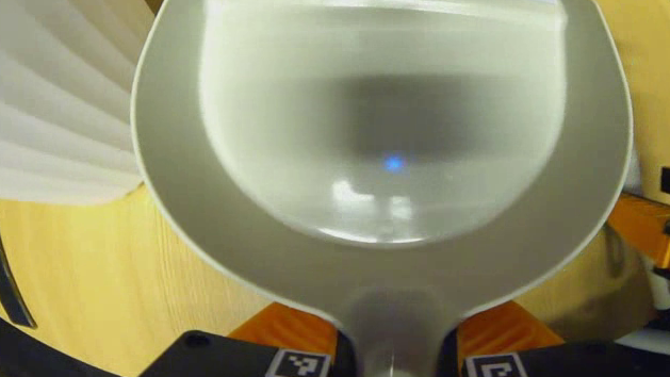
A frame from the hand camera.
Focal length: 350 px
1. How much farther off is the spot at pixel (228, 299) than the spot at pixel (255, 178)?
The depth of the spot at pixel (228, 299) exceeds that of the spot at pixel (255, 178) by 0.087 metres.
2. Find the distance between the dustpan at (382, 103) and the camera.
From where the picture was taken, the dustpan at (382, 103) is about 0.148 metres away.
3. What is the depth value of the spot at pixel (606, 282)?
The range from the camera to the spot at pixel (606, 282) is 0.220 metres.
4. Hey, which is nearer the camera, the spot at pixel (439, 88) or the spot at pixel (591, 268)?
For the spot at pixel (439, 88) versus the spot at pixel (591, 268), closer to the camera is the spot at pixel (439, 88).
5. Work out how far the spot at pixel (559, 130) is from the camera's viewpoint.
In camera coordinates, the spot at pixel (559, 130) has a depth of 0.137 metres.
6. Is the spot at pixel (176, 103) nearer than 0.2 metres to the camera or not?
Yep.
